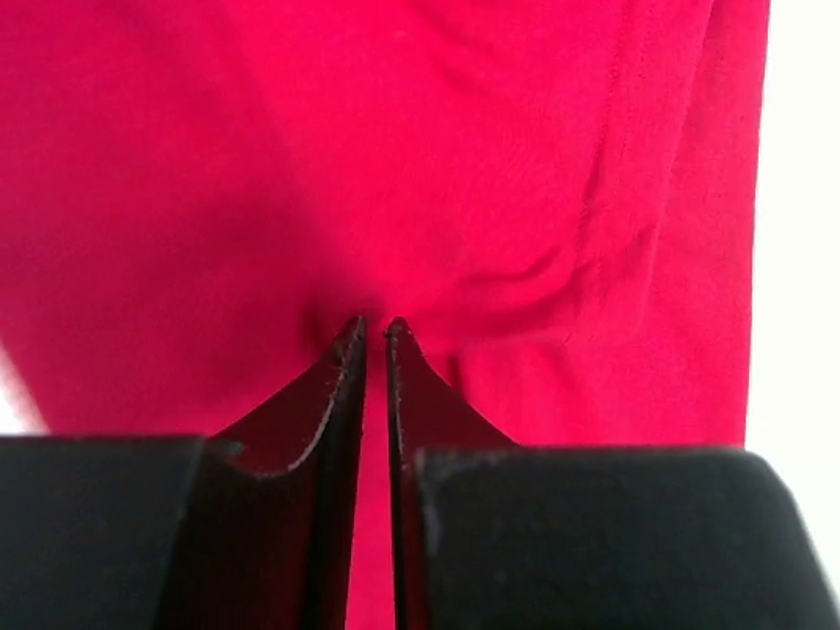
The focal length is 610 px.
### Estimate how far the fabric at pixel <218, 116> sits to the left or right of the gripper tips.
34 millimetres to the left

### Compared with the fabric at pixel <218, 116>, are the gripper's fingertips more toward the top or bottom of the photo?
bottom

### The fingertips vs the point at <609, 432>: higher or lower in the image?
higher

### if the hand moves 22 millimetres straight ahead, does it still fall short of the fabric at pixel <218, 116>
yes

